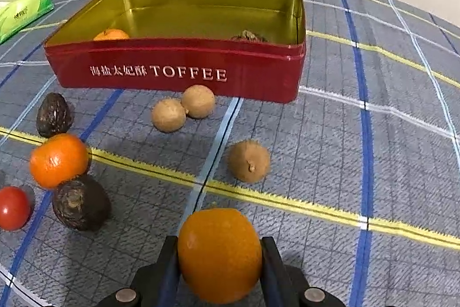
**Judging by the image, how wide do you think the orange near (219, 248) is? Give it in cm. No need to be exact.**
3 cm

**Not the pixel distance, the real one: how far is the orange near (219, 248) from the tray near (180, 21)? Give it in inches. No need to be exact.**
11 in

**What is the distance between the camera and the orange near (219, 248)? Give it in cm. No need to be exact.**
10 cm

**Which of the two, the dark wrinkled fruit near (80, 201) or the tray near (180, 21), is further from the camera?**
the tray

